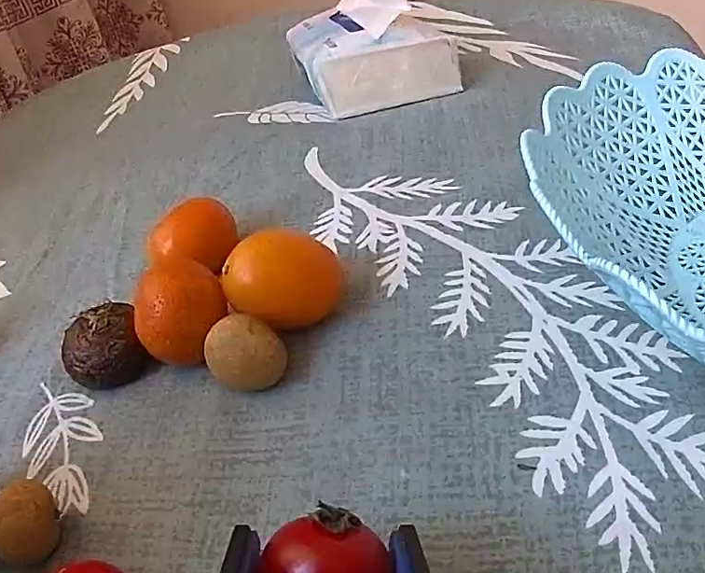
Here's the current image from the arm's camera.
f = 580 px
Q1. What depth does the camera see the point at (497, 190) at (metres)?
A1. 0.264 metres

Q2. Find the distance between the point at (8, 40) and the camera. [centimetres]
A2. 65.1 centimetres

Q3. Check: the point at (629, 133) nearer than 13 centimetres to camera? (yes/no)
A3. no

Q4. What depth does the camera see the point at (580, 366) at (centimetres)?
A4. 17.7 centimetres

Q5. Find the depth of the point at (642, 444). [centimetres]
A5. 15.0 centimetres

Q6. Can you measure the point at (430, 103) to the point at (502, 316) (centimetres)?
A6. 19.8 centimetres

